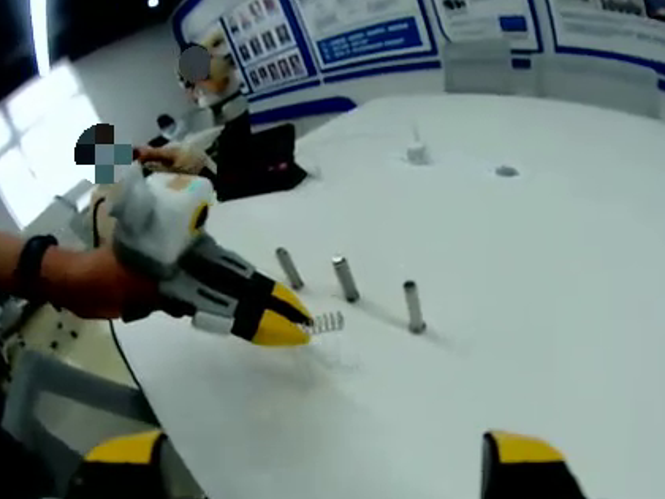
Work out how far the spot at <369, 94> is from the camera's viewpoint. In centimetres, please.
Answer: 258.2 cm.
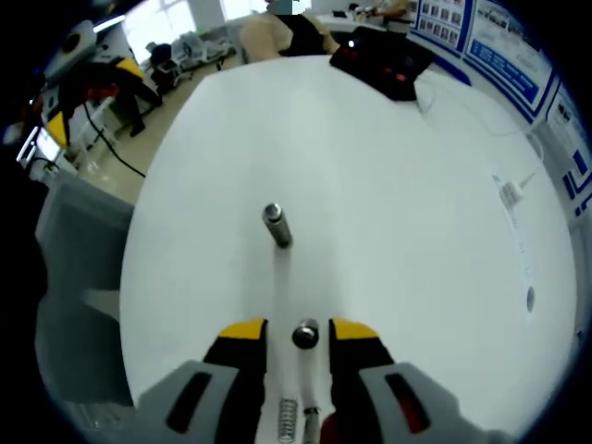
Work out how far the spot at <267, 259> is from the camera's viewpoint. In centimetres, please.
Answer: 17.4 cm.
